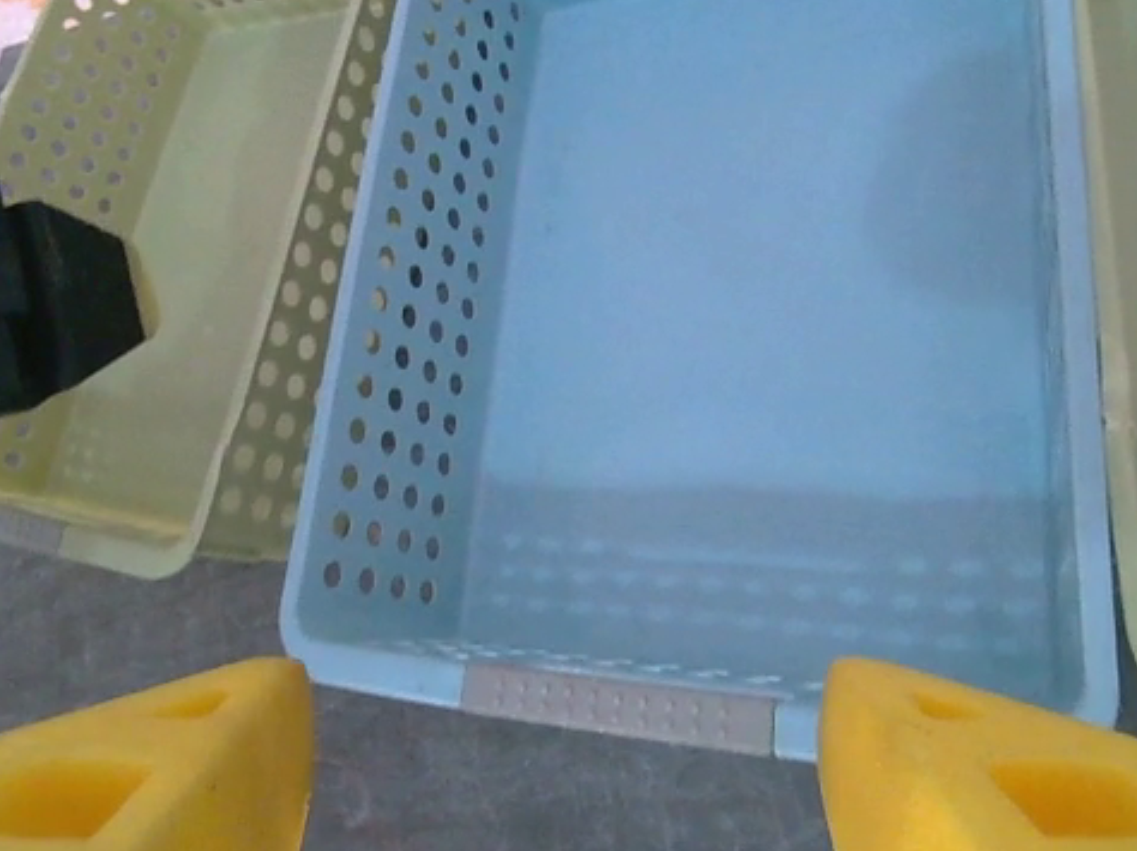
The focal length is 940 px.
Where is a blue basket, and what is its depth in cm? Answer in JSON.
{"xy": [711, 394], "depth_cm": 31.8}
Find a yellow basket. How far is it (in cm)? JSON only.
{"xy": [188, 99], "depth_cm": 49.5}
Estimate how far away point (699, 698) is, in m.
0.209
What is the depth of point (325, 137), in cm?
32.6
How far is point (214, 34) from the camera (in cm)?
51.2
